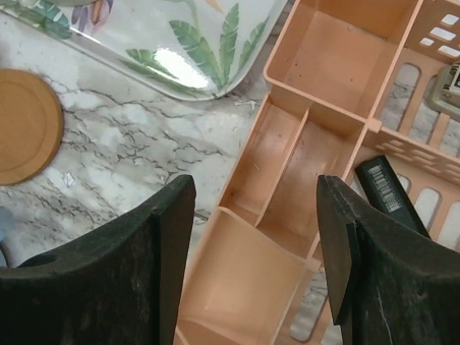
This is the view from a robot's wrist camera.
By how much, and which way, is the orange rack at x=343, y=60 off to the side of the gripper? Roughly is fine.
=> right by 0.06 m
By how much, and which way, is the coaster at x=5, y=126 off to the side of the gripper? Roughly is fine.
=> left by 0.20 m
The coaster at x=5, y=126 — how far ahead of the fingertips along the approach axis? Roughly is fine.
=> 0.12 m
how far away is the orange rack at x=343, y=60 from the camera in this shot
Roughly is fine.
=> 0.30 m
